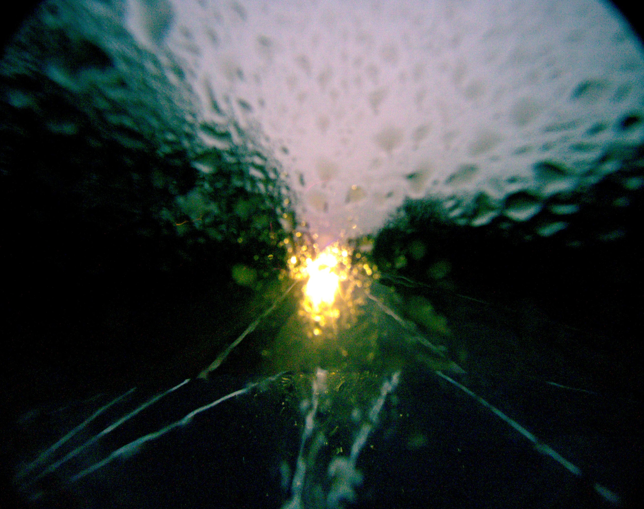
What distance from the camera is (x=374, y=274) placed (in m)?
18.7

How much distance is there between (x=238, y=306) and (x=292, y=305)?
7.31 ft

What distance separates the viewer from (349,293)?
9618 millimetres

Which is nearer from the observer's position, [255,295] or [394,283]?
[255,295]

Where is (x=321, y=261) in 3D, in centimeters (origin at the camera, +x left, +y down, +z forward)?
(17, 40, 2132)

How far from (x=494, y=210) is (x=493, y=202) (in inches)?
39.8

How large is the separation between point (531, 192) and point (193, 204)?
35.4 metres

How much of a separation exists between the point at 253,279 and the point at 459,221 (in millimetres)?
25083

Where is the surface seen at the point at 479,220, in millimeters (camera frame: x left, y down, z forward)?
(-16515, -3891, 23937)

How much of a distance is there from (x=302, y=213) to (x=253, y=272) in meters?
20.1

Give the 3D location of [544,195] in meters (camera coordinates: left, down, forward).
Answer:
(-25.07, -6.91, 25.61)

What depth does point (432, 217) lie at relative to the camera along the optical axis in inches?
1152

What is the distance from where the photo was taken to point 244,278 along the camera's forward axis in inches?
776

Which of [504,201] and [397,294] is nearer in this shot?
[397,294]

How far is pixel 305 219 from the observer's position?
141 feet

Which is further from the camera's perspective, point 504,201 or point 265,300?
point 504,201

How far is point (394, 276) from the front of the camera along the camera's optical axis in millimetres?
17656

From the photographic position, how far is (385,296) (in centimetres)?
887

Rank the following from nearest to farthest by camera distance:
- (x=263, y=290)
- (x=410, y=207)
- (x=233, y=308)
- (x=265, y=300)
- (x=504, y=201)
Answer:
1. (x=233, y=308)
2. (x=265, y=300)
3. (x=263, y=290)
4. (x=504, y=201)
5. (x=410, y=207)

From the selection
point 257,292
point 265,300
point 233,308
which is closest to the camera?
point 233,308

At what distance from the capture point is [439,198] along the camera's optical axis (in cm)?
3188

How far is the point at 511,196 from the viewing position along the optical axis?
28.1 metres

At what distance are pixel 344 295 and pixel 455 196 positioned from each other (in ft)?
74.9
